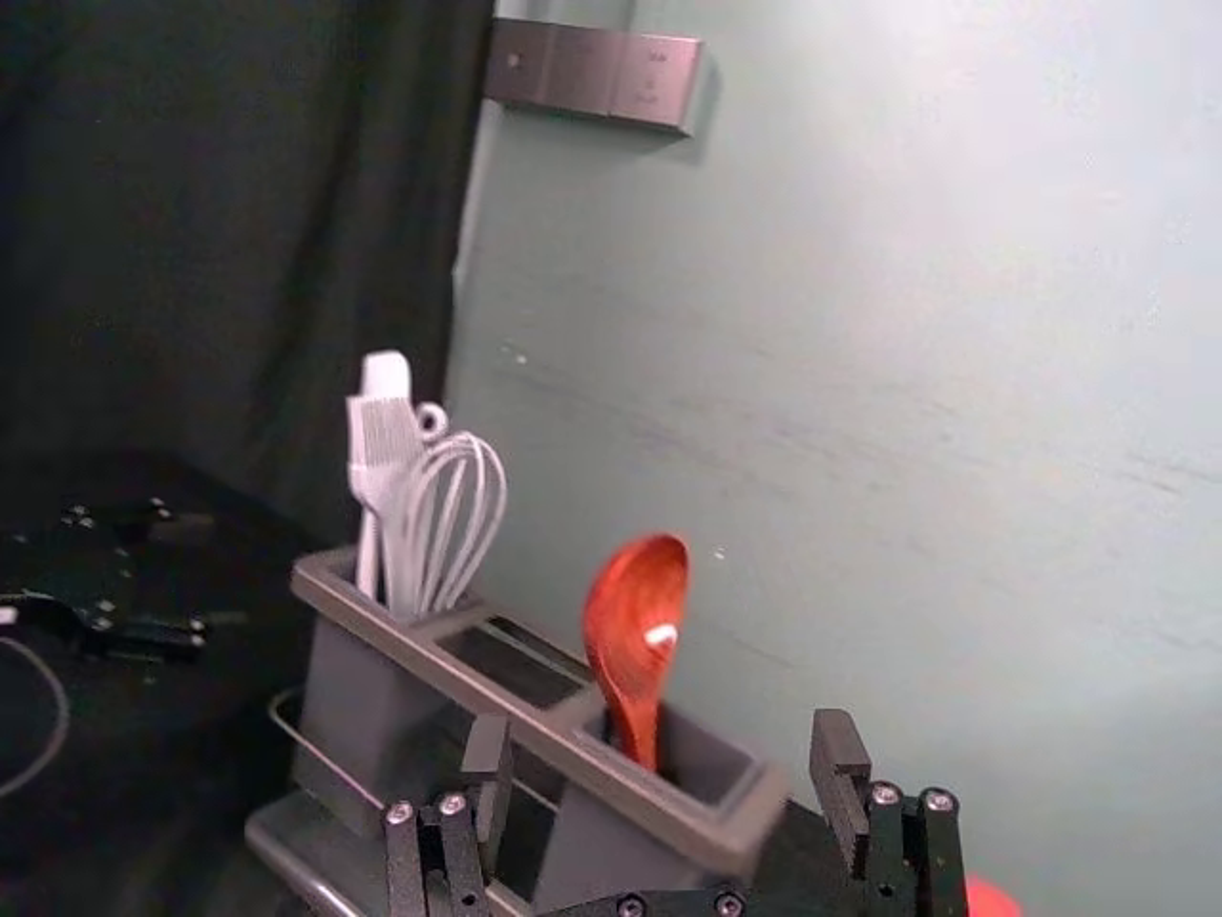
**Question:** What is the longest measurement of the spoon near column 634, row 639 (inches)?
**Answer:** ~3.2 in.

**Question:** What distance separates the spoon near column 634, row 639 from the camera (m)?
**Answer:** ~0.299 m.

